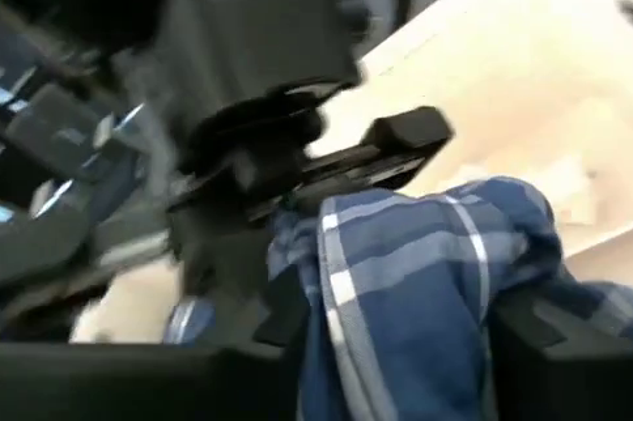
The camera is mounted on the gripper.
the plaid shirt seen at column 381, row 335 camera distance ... 7.3 centimeters
